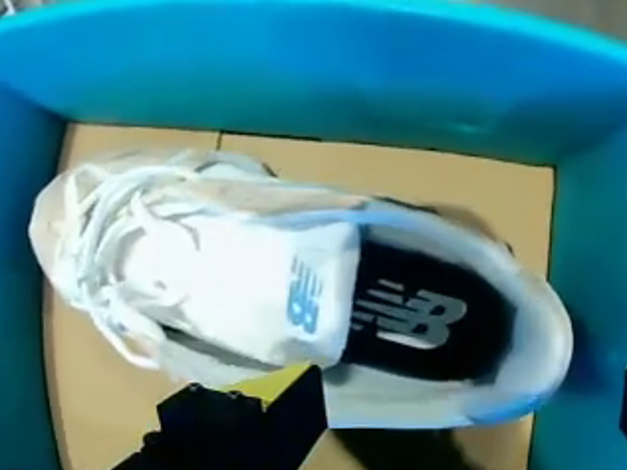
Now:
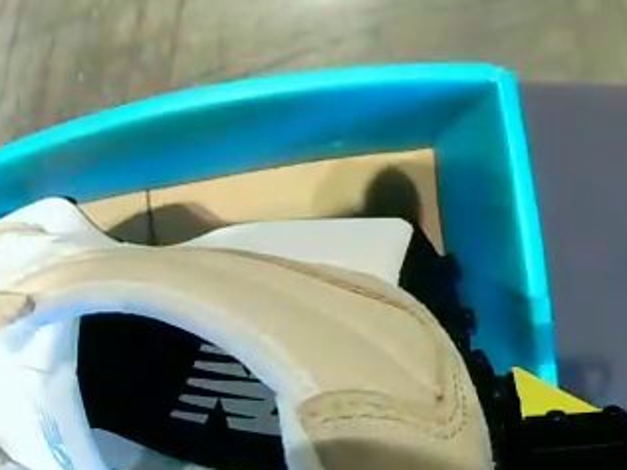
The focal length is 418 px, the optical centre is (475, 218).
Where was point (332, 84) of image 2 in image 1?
[540, 33]
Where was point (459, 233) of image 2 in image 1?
[581, 260]
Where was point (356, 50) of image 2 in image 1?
hidden
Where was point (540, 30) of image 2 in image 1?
hidden
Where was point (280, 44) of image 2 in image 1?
hidden
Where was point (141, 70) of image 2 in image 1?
hidden
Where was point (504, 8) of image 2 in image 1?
hidden
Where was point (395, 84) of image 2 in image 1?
[604, 57]
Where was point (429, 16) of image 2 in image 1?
hidden
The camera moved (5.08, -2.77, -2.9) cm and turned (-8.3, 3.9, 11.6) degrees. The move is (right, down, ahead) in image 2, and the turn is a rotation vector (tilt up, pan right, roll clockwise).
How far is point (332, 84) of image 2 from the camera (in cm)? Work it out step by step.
Match in image 1: (540, 33)
Lens distortion: too large to triangulate
Estimated depth ≈ 14.1 cm
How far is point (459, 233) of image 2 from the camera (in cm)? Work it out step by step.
Match in image 1: (581, 260)
Lens distortion: small
Corrected for the turn = (581, 260) rotated by (8.3, -3.9, -11.6) degrees = (551, 181)
Shift in x = 551 − 459 = 92 px
Pixels from centre = 551 − 475 = 76 px
Depth = (focal length × move right − pixels from centre × move ahead) ÷ shift = (418 × 5.08 − 76 × (-2.9)) ÷ 92 = (2123.44 − (-220.4)) ÷ 92 = 2343.84 ÷ 92 = 25.5 cm
